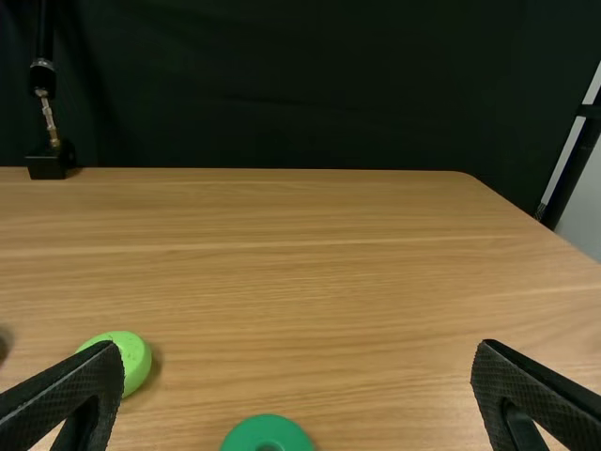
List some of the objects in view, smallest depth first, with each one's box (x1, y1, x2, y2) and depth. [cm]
light green round object: [77, 331, 152, 398]; 25.5 cm
black stand: [25, 0, 75, 179]; 51.7 cm
black stand: [541, 90, 601, 229]; 71.6 cm

